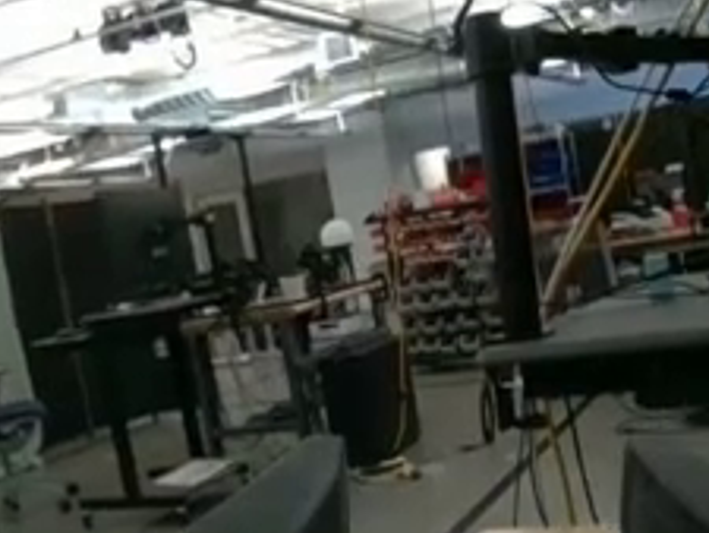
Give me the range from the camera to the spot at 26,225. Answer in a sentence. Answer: I'd say 5.03 metres.
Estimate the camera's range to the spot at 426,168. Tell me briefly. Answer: Estimated at 5.17 metres.
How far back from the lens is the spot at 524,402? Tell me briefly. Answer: Approximately 1.24 metres.
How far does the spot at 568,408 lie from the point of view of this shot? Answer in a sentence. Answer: It's roughly 1.23 metres from the lens.
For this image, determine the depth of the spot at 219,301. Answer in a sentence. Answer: That's 4.52 metres.
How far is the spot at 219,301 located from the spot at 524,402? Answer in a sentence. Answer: I'd say 3.37 metres.
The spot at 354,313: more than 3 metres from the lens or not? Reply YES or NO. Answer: YES
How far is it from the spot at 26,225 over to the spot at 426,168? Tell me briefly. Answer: About 1.99 metres, straight-line.
